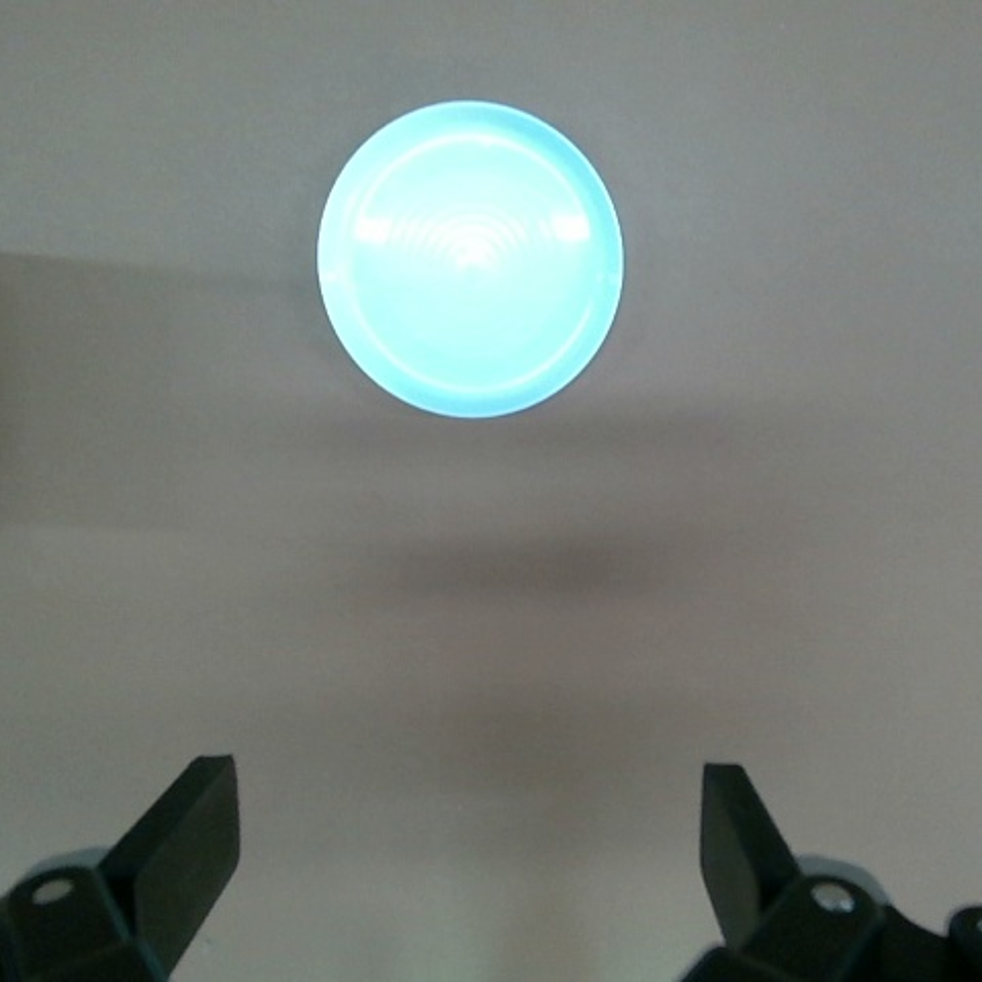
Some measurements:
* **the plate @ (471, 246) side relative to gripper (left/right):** left
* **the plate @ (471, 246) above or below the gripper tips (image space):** above
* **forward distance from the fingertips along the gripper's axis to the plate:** 34.8 centimeters
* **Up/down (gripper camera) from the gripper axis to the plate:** up
